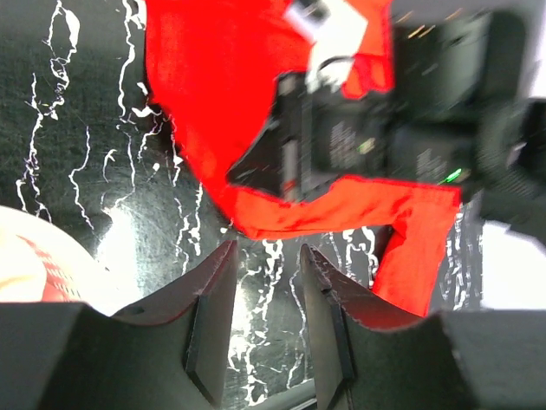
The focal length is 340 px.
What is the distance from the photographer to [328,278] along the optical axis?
0.335ft

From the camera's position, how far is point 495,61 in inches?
6.80

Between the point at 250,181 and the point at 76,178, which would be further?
the point at 250,181

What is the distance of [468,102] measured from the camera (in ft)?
0.632

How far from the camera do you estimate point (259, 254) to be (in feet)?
1.211

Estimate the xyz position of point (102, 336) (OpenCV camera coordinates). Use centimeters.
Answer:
(-2.1, 1.6, 4.1)

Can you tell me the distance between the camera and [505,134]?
187 millimetres

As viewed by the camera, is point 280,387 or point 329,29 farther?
point 280,387

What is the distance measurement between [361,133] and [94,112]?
0.210 metres

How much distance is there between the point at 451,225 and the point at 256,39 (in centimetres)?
49.0

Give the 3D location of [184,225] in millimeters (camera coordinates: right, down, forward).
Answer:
(-83, 20, 317)

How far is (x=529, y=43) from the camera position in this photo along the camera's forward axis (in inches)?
6.35

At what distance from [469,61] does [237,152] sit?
21.3 centimetres

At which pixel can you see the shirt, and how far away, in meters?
(220, 93), 0.328 meters

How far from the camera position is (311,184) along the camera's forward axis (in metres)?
0.271

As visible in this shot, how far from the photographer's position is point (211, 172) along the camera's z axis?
1.059ft

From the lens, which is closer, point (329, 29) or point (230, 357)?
point (329, 29)

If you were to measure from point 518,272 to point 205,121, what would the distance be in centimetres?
75.5
